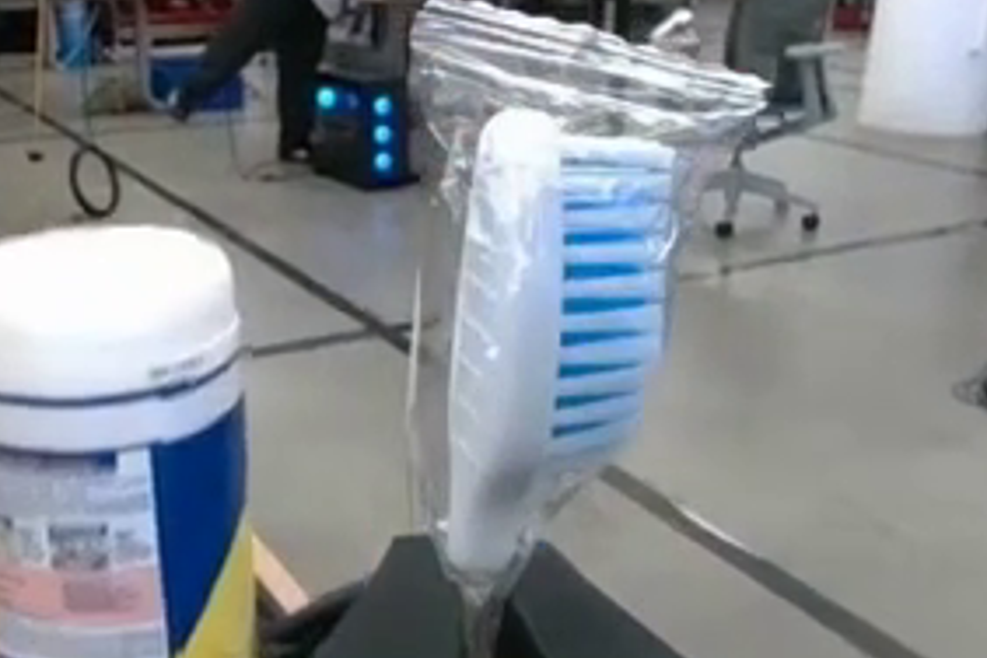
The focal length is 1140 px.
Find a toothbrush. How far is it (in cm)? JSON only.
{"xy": [568, 208], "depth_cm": 8.6}
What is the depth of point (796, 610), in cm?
210.4
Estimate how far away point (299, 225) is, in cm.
457.0
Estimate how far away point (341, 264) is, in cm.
407.7
